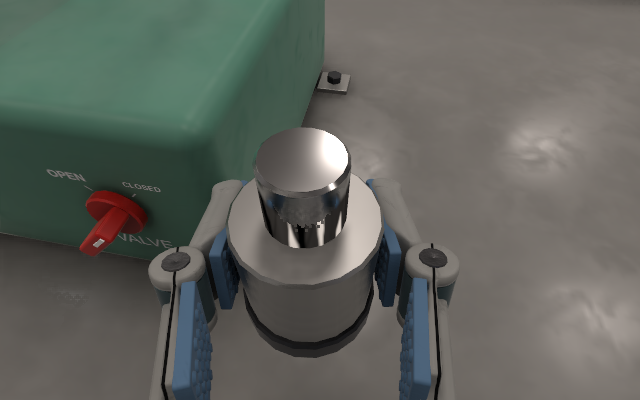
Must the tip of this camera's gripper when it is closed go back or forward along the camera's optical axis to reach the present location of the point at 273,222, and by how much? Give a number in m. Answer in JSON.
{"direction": "back", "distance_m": 0.041}

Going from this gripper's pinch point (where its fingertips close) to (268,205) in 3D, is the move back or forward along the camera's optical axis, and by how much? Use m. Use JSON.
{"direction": "back", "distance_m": 0.046}

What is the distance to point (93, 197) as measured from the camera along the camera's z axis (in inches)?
7.04

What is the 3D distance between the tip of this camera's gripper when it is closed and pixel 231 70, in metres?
0.089

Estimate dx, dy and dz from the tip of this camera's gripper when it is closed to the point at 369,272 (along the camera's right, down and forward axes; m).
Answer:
(0.020, 0.012, -0.028)

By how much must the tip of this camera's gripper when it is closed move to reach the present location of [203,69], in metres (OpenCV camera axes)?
(-0.050, -0.070, 0.032)

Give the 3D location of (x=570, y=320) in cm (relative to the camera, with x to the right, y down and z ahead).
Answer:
(15.6, 7.5, 22.4)

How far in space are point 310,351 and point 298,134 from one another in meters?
0.079

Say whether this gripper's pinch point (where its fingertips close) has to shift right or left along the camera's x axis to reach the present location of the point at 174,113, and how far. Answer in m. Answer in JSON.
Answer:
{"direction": "left", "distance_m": 0.055}

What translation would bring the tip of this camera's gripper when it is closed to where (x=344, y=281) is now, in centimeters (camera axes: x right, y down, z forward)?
(1.1, 1.3, -4.0)

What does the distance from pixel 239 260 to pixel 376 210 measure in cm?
4.3

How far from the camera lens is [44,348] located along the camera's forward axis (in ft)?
0.702

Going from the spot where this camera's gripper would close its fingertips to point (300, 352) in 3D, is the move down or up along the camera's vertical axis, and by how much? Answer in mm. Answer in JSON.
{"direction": "down", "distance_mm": 46}

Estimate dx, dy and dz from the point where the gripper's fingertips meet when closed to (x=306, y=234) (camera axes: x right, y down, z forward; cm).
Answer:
(0.1, 0.0, -4.2)

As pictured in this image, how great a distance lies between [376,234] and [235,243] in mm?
40

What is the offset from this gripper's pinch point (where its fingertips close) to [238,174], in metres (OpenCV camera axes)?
(-0.038, -0.023, 0.053)

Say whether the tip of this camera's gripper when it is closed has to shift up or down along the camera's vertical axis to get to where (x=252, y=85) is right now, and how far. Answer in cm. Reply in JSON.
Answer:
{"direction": "up", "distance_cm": 7.0}

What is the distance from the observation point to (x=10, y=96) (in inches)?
6.15

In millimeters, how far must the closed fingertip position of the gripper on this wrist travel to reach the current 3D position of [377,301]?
119

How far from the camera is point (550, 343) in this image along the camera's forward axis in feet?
0.706
